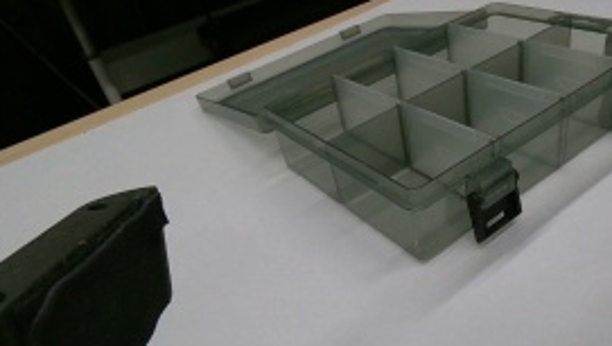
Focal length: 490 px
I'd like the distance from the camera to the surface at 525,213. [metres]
0.22
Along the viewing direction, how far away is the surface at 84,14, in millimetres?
1534
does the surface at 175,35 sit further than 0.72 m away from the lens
yes
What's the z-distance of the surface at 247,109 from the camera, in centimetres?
37
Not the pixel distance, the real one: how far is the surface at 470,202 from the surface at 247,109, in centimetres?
21
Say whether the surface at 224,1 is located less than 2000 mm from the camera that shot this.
yes
